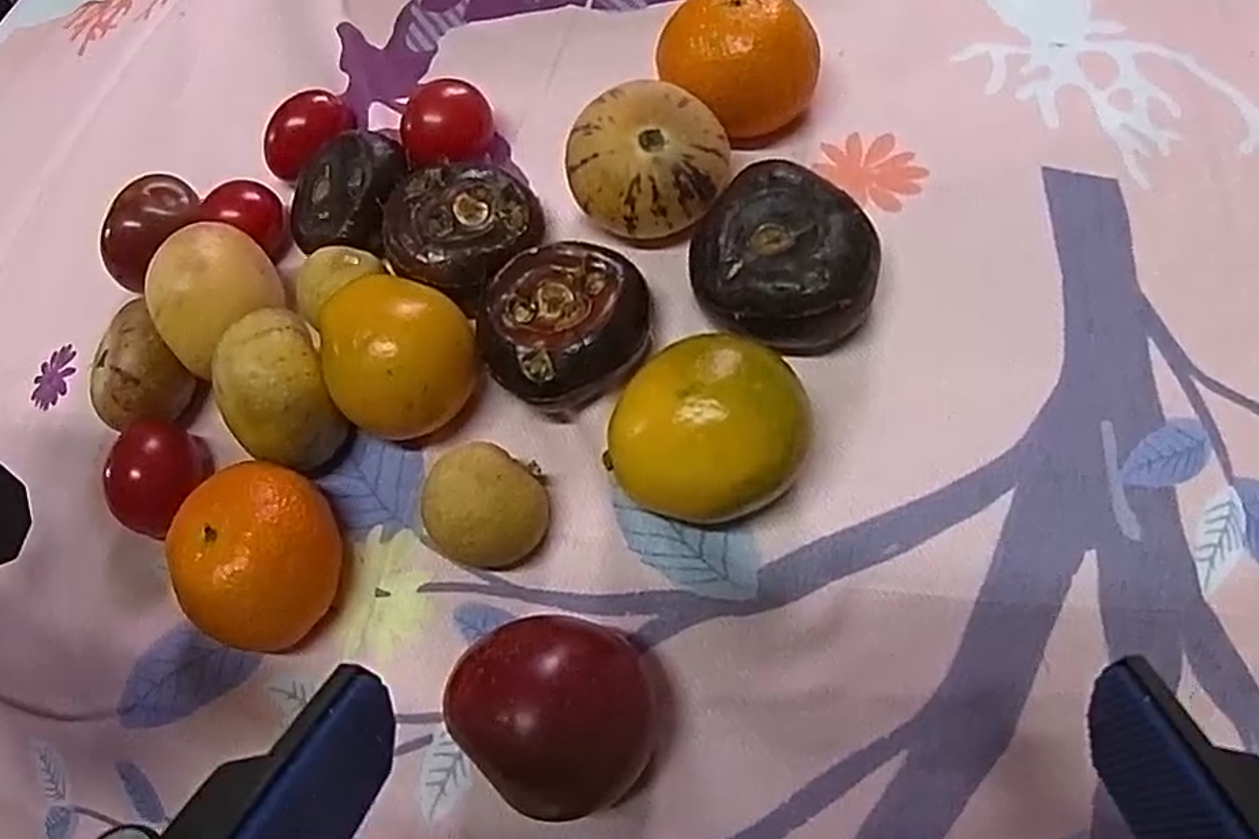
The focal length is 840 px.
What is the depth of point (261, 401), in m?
0.175
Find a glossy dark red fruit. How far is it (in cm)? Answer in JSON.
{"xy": [553, 705], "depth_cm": 14.2}
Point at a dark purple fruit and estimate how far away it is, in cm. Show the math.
Pixel: (781, 261)
Edges: (703, 216), (872, 300)
Apparent size = √((872 − 703)² + (300 − 216)²) = 189 px
Physical size ≈ 4.6 cm
Depth = focal length × physical size ÷ apparent size = 840 × 4.6 ÷ 189 = 20.4 cm
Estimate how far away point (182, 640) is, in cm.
18.0
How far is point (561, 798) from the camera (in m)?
0.141
